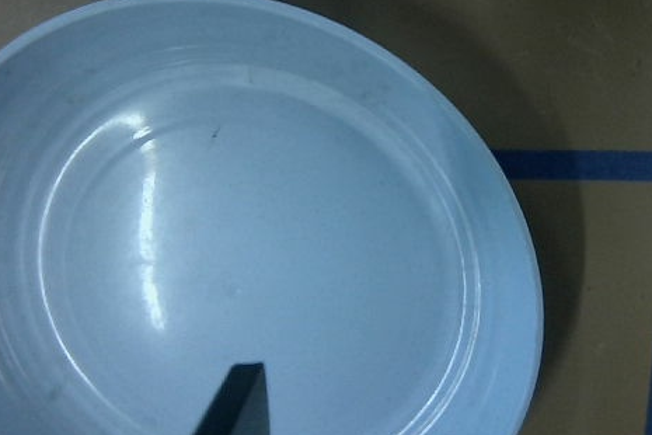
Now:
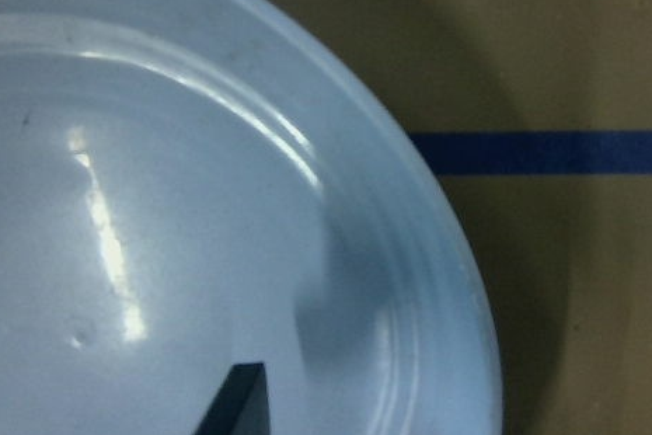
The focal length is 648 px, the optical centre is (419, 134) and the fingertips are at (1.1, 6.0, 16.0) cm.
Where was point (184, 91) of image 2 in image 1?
[327, 117]
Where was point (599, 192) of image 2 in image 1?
[606, 193]
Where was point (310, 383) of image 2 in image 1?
[399, 323]
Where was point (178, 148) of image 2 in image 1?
[320, 156]
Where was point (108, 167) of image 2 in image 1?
[269, 168]
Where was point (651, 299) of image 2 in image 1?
[640, 268]
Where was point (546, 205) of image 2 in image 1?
[570, 201]
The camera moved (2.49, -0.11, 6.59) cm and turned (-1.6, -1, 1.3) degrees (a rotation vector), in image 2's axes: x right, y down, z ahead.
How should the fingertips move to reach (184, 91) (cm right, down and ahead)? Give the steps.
In image 1: (327, 117)
Lens distortion: small
Corrected for the turn = (327, 117) rotated by (1.6, 1, -1.3) degrees = (338, 101)
Shift in x = 338 - 184 = 154 px
Pixels from centre = 338 - 419 = -81 px
Depth = (focal length · move right - pixels from centre · move ahead) / shift = (648 · 2.49 - (-81) · 6.59) / 154 = (1613.52 - (-533.79)) / 154 = 2147.31 / 154 = 13.9 cm
Right of the camera = (x - centre x) · depth / focal length = (184 - 419) · 13.9 / 648 = -5.0 cm
Down from the camera = (y - centre y) · depth / focal length = (91 - 134) · 13.9 / 648 = -0.9 cm
Offset = (right, down, depth) - fingertips = (-5.0, -0.9, 13.9) - (1.1, 6.0, 16.0) = (-6.1, -6.9, -2.1) cm
Would closing now pinch that exact spot? no
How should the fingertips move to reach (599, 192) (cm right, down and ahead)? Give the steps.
In image 1: (606, 193)
Lens distortion: small
Corrected for the turn = (606, 193) rotated by (1.6, 1, -1.3) degrees = (619, 171)
Shift in y = 171 - 192 = -21 px
Pixels from centre = 171 - 134 = 37 px
Depth = (focal length · move down - pixels from centre · move ahead) / shift = (648 · (-0.11) - 37 · 6.59) / (-21) = (-71.28 - 243.83) / (-21) = -315.11 / (-21) = 15.0 cm
Right of the camera = (x - centre x) · depth / focal length = (599 - 419) · 15.0 / 648 = 4.2 cm
Down from the camera = (y - centre y) · depth / focal length = (192 - 134) · 15.0 / 648 = 1.3 cm
Offset = (right, down, depth) - fingertips = (4.2, 1.3, 15.0) - (1.1, 6.0, 16.0) = (3.1, -4.7, -1.0) cm
Would closing now pinch that exact spot? no
